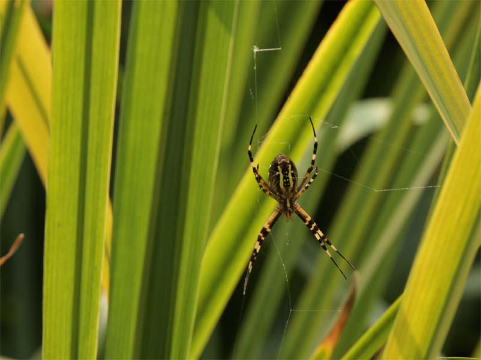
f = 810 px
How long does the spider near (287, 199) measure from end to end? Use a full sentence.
The maximum extent of the spider near (287, 199) is roughly 4.1cm.
